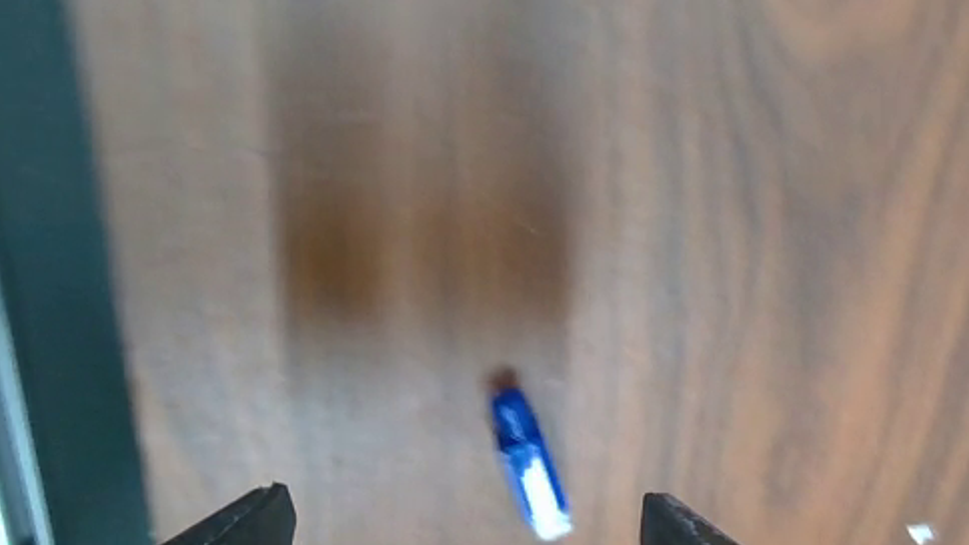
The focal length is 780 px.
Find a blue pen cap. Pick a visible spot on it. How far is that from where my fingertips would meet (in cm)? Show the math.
Where the fingertips would meet: at (462, 516), depth ≈ 14.8 cm
Blue pen cap: at (529, 469), depth ≈ 19.2 cm
Forward = object depth - fingertip depth = 19.2 - 14.8 = 4.4 cm
Right of the fingertips ≈ 1.4 cm
Down from the fingertips ≈ -0.4 cm
Straight-line distance = √(forward² + right² + down²) = √(4.4² + 1.4² + (-0.4)²) = 4.6 cm
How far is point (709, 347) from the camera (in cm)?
19.8
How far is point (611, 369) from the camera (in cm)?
19.8
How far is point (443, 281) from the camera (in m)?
0.18
